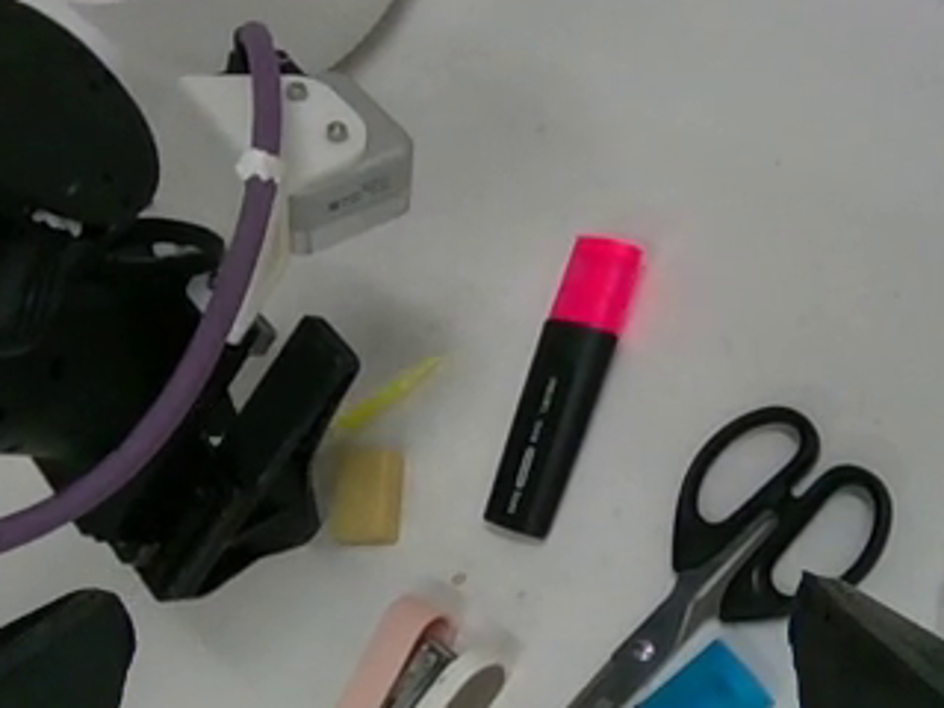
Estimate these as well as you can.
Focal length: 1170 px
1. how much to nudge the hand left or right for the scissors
Right by 7.5 cm
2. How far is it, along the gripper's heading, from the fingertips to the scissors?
Roughly 12.3 cm
